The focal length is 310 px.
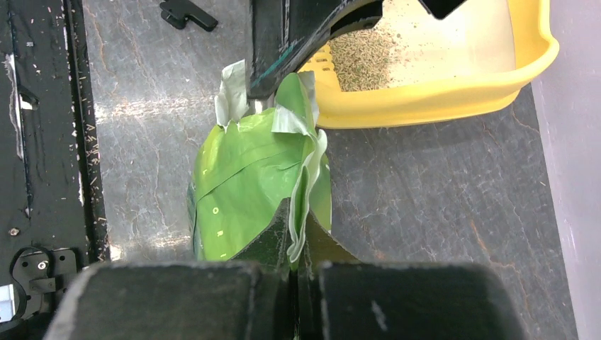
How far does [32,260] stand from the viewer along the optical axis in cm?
37.2

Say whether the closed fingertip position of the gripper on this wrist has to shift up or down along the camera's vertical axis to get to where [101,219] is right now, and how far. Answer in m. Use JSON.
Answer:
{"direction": "down", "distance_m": 0.048}

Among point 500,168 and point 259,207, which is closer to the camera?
point 259,207

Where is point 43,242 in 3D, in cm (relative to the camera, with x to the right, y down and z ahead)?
(-32.2, 9.1, 38.0)

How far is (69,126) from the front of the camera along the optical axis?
398 millimetres

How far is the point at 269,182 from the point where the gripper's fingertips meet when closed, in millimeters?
24

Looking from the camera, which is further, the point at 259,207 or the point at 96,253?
the point at 96,253

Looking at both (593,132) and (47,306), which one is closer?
(47,306)

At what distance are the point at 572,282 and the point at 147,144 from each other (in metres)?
0.721

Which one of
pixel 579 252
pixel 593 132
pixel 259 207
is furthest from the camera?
pixel 579 252

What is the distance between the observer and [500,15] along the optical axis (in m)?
0.457

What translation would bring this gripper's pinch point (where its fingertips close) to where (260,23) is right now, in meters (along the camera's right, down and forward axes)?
(-0.021, -0.105, 0.031)

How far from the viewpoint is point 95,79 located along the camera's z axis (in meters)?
0.409

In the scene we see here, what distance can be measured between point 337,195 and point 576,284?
45.1 cm

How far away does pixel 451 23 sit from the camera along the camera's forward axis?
0.512m

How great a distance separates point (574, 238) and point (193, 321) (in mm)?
695

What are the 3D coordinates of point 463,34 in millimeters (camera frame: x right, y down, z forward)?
(277, -231, 512)

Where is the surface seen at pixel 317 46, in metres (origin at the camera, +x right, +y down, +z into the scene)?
(0.012, -0.082, 0.200)

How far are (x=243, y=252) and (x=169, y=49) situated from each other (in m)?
0.429

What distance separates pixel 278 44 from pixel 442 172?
15.83 inches

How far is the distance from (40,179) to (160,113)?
0.556 feet

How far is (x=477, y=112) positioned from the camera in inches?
16.37

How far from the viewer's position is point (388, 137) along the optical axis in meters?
0.480

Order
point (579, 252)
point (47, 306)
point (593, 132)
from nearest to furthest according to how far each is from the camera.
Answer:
1. point (47, 306)
2. point (593, 132)
3. point (579, 252)

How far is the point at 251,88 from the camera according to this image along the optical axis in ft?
0.601

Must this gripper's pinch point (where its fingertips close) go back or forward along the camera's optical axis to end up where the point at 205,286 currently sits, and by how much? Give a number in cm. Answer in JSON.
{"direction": "back", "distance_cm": 11.7}

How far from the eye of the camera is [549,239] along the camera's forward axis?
520 mm
